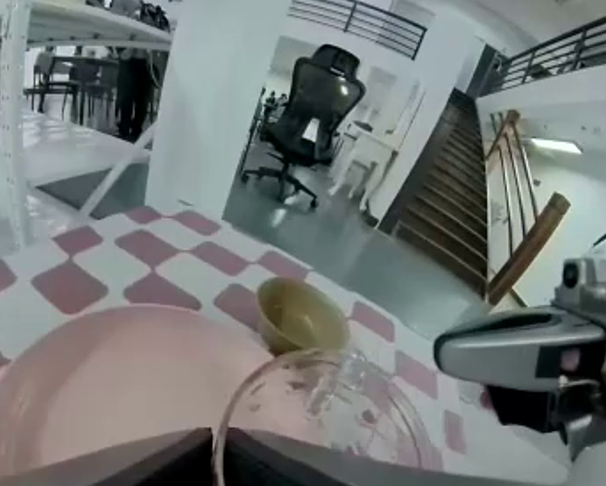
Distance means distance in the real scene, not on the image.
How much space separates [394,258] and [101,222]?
2223 mm

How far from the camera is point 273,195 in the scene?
2267 millimetres

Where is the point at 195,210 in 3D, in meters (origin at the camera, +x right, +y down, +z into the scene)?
(-0.208, -0.071, 0.510)

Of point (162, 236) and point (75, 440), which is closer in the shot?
point (75, 440)

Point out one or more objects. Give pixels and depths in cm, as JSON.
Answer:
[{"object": "staircase", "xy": [450, 197], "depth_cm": 330.5}, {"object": "office chair", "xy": [296, 144], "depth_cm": 195.7}]

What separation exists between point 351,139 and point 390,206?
935 millimetres

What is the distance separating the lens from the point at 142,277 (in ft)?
0.939

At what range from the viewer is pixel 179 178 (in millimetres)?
785

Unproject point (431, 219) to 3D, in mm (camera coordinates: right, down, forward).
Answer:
(1378, -281, 2984)

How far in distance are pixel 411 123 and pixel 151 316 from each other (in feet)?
10.288

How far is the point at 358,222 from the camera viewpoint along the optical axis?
266.0 centimetres

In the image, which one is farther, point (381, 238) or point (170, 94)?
point (381, 238)

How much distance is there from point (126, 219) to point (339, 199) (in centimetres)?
283.1

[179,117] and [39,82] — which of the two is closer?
[179,117]

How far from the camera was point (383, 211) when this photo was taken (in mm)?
2657

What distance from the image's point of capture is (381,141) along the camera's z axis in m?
2.878

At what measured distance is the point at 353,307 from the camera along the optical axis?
0.455 m

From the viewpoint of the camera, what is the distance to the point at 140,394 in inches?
6.47
